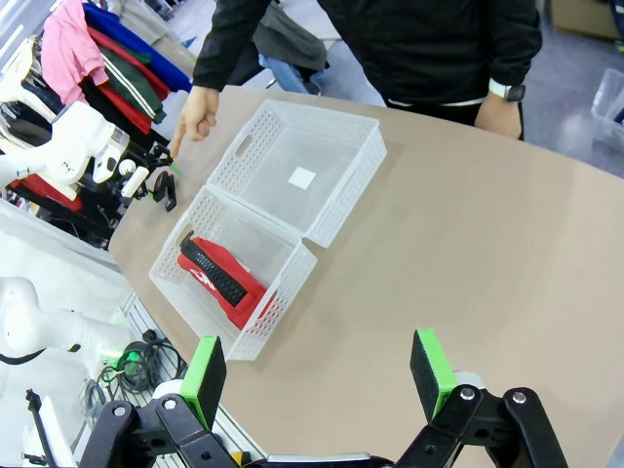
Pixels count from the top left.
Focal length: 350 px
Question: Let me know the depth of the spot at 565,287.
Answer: 35.3 cm

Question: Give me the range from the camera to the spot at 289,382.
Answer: 49.2 cm

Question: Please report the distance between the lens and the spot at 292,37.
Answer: 186.8 cm

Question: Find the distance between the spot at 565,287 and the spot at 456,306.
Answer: 14.6 cm

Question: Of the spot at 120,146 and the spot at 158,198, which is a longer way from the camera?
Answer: The spot at 158,198

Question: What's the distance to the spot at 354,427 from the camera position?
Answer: 41.7 cm

